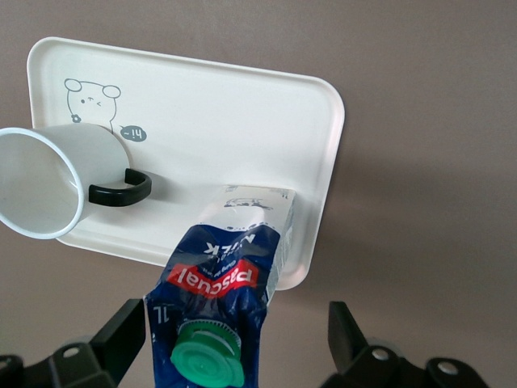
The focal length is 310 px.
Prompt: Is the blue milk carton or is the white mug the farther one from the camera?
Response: white mug

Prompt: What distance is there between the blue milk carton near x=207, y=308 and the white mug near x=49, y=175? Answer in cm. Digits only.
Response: 25.9

